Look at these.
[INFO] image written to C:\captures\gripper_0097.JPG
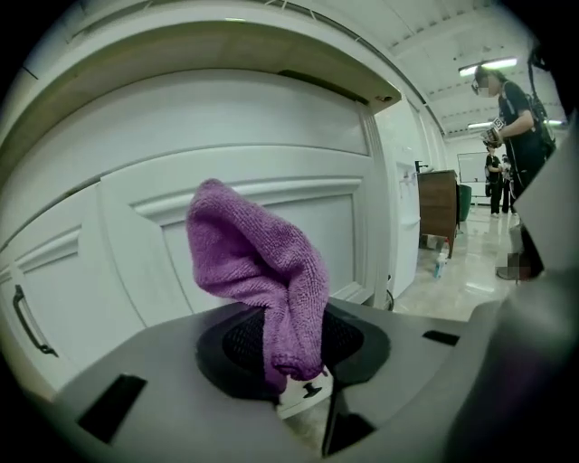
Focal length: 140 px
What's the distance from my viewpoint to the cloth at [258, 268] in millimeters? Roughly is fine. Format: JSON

{"value_mm": 78}

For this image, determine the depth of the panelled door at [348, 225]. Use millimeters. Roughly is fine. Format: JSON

{"value_mm": 161}

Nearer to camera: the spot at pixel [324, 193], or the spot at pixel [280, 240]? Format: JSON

{"value": "spot at pixel [280, 240]"}

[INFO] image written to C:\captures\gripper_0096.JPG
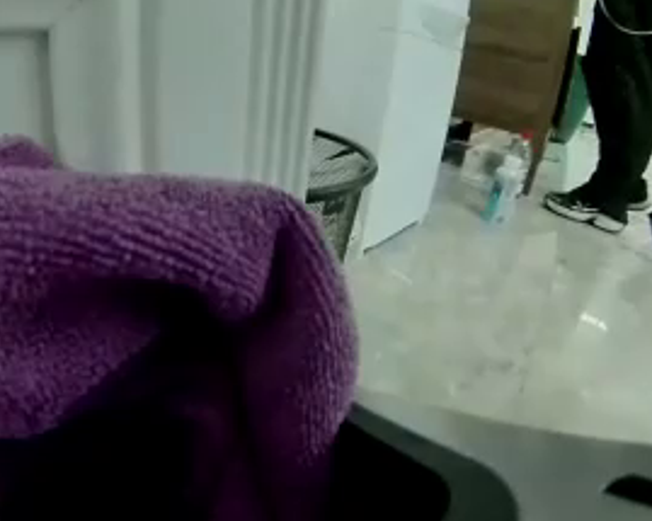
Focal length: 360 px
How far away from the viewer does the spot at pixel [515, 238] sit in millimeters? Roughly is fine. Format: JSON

{"value_mm": 894}

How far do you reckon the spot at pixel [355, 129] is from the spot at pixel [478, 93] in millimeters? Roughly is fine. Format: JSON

{"value_mm": 869}

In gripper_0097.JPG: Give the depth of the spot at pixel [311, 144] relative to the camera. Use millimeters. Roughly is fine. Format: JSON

{"value_mm": 126}

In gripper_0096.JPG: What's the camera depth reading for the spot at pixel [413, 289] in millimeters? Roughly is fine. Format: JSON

{"value_mm": 634}

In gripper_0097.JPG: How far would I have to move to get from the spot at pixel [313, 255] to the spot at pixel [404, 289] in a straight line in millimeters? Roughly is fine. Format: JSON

{"value_mm": 986}

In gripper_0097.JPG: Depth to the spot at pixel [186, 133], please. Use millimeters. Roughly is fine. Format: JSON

{"value_mm": 79}

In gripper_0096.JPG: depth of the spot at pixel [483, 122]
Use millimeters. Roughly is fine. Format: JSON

{"value_mm": 1218}

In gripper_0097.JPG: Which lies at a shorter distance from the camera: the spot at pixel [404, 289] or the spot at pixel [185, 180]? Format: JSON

{"value": "spot at pixel [185, 180]"}

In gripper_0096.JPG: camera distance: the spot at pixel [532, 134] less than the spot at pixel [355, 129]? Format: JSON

{"value": false}

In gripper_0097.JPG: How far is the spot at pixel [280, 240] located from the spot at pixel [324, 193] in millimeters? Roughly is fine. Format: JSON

{"value_mm": 91}

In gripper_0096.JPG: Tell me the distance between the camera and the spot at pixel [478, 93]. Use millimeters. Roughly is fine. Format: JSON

{"value_mm": 1184}

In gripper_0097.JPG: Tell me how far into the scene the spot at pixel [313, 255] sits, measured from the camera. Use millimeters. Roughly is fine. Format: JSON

{"value_mm": 72}

